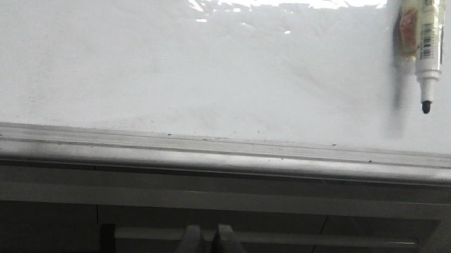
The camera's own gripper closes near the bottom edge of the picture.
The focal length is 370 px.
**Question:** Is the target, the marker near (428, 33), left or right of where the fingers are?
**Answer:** right

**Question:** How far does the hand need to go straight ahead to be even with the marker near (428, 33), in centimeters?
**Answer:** 13.9

